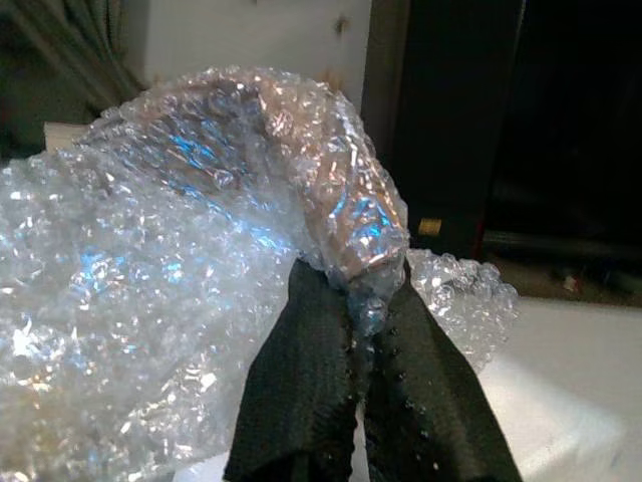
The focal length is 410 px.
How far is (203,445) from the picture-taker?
0.11m

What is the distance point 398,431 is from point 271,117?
67mm

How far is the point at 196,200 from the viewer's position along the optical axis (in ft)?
0.39

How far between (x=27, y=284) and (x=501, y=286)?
0.461 ft

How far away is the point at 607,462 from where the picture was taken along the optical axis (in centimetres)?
25.1

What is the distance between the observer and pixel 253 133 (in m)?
0.10

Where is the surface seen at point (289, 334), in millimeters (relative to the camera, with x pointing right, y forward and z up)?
(-5, 66, -16)

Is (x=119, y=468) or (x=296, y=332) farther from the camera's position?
(x=119, y=468)

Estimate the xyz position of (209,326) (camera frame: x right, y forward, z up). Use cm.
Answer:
(-3.2, 11.8, -2.6)

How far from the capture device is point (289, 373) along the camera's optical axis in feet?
0.20

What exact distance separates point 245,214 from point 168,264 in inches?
1.14

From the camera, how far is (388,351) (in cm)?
6.7

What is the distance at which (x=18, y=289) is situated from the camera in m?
0.11

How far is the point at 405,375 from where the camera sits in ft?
0.21

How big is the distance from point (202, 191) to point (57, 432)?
0.234 ft

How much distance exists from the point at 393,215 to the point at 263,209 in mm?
43

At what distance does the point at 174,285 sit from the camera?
12.1 centimetres

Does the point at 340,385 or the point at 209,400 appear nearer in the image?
the point at 340,385

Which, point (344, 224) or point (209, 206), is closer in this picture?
point (344, 224)

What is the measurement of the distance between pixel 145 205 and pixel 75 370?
48 mm

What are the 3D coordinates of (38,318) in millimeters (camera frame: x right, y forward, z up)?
(-76, 109, -22)
